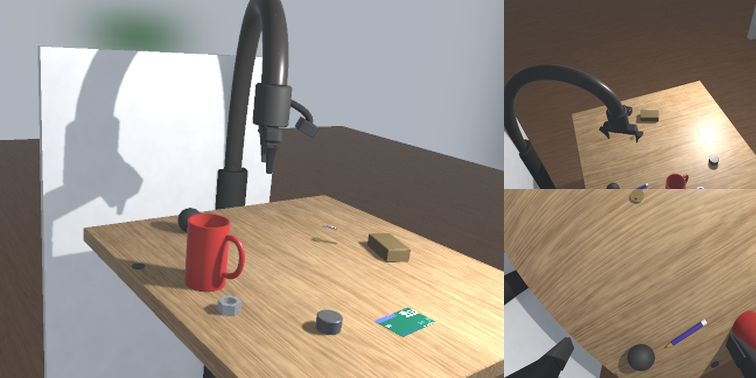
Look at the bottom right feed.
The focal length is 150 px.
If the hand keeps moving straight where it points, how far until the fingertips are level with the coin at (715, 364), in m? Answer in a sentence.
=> Moving straight along its axis, the tool tip reaches the level of the coin at (715, 364) after 0.159 meters.
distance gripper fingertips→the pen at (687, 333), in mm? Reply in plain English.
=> Straight-line range from the fingertips to the pen at (687, 333): 194 millimeters.
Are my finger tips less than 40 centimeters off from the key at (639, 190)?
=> yes
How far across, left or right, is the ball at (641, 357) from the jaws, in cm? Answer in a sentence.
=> To be in line with the ball at (641, 357), the fingertips should slide 1.2 centimeters left.
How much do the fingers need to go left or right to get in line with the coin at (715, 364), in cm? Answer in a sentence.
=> To be in line with the coin at (715, 364), the fingertips should slide 16.8 centimeters right.
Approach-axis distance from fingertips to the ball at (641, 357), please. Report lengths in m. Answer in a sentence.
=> Ignoring sideways offset, the ball at (641, 357) is ahead of the fingertips along the tool axis by 0.107 meters.
